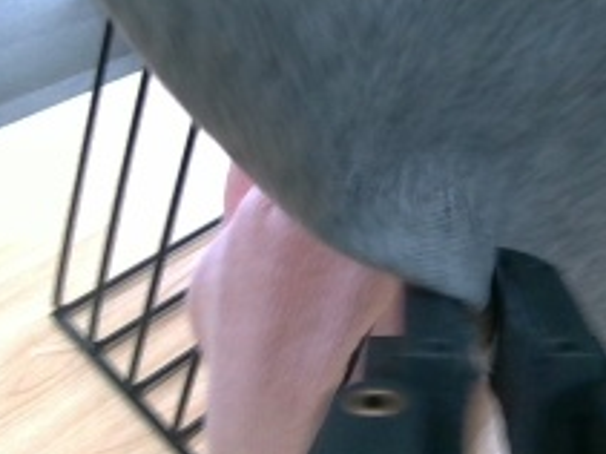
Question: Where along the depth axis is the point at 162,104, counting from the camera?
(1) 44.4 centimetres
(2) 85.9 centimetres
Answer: 1

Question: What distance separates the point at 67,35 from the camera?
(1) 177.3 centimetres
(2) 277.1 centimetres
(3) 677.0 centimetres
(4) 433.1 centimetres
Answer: 1

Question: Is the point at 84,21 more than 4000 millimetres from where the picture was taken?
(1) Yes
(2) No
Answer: 2

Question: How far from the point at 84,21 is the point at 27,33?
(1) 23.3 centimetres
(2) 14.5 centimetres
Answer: 2

